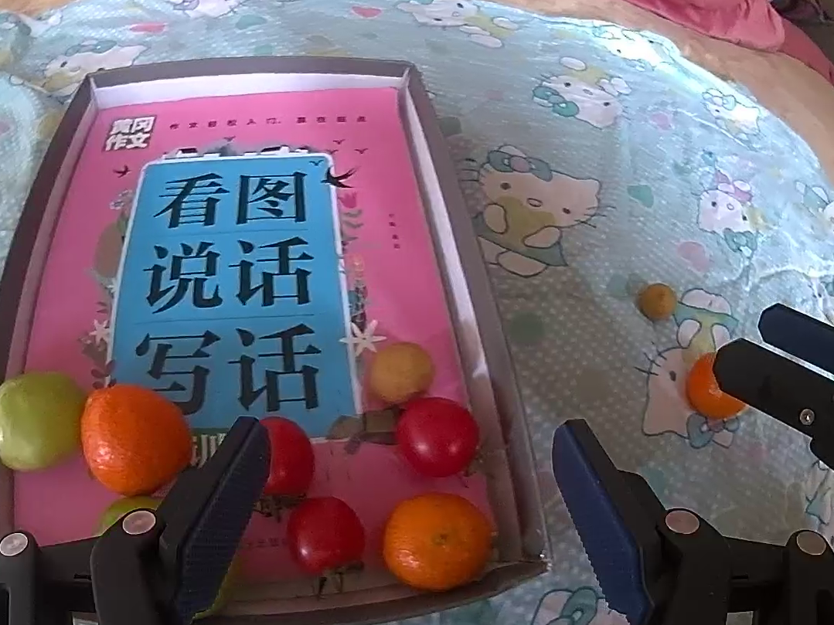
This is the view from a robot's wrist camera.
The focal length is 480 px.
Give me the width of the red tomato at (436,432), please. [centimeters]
3.2 cm
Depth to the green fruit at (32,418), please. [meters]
0.129 m
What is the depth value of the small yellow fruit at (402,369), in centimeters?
19.1 cm
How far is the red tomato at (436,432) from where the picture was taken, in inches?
6.9 in
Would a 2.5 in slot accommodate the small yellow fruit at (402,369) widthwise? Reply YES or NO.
YES
